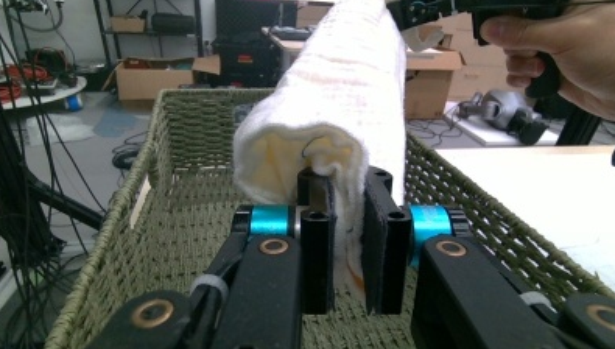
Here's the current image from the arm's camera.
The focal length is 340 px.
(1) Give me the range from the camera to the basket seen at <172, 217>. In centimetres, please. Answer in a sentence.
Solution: From where the picture was taken, the basket seen at <172, 217> is about 37.8 cm away.
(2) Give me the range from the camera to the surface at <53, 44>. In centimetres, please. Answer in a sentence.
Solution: From where the picture was taken, the surface at <53, 44> is about 264.1 cm away.
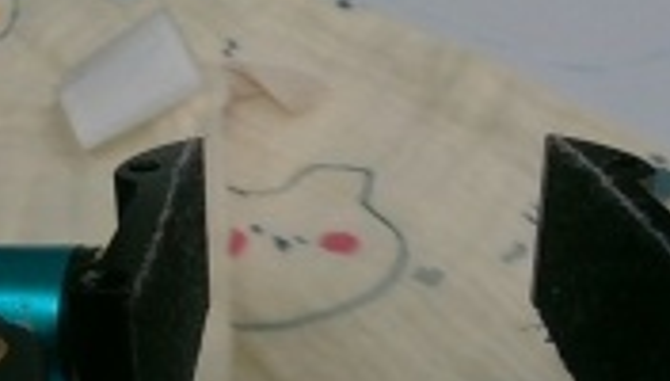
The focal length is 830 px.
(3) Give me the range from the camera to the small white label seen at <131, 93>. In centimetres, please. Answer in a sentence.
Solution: From where the picture was taken, the small white label seen at <131, 93> is about 19.3 cm away.
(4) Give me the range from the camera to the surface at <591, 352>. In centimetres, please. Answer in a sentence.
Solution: From where the picture was taken, the surface at <591, 352> is about 9.1 cm away.
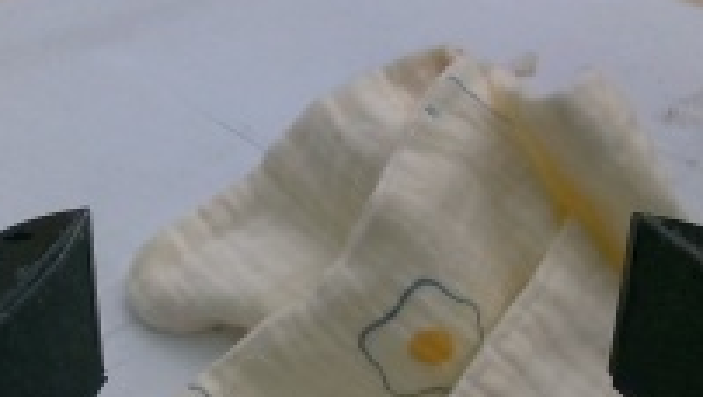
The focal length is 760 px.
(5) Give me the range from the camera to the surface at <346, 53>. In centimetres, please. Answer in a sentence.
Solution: From where the picture was taken, the surface at <346, 53> is about 37.5 cm away.
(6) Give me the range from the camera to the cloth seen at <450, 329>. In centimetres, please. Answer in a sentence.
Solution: From where the picture was taken, the cloth seen at <450, 329> is about 18.0 cm away.
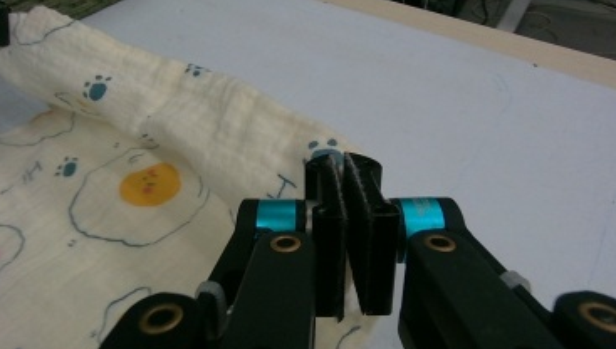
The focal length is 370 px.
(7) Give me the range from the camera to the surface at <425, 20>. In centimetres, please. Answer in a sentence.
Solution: From where the picture was taken, the surface at <425, 20> is about 34.6 cm away.
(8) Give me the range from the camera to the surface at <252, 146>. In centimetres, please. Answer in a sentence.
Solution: From where the picture was taken, the surface at <252, 146> is about 17.3 cm away.
